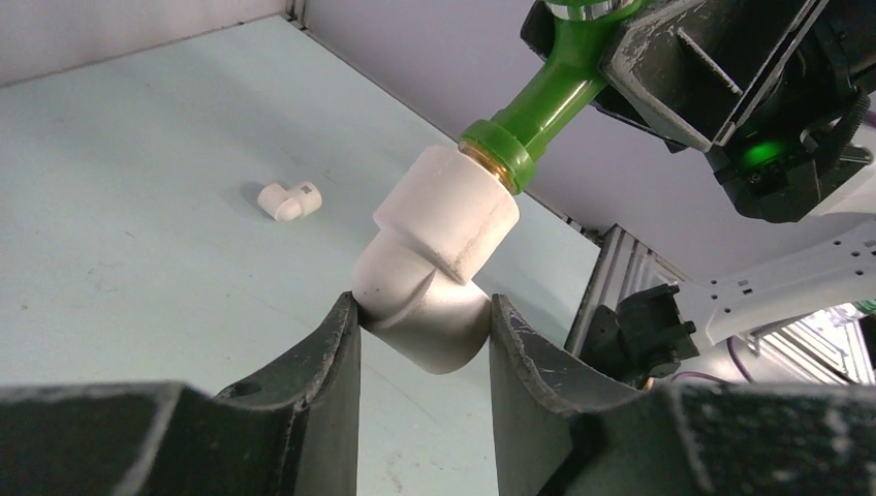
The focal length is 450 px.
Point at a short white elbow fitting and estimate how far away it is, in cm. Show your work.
Pixel: (448, 214)
Edges: (402, 354), (472, 160)
Size in the image = sqrt((472 - 402)^2 + (354 - 160)^2) = 206 px
True size: about 6.1 cm
Distance from the camera = focal length * true size / size in the image = 450 * 6.1 / 206 = 13.3 cm
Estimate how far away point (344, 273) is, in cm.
52.4
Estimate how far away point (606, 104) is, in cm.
19.4
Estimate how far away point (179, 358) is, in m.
0.40
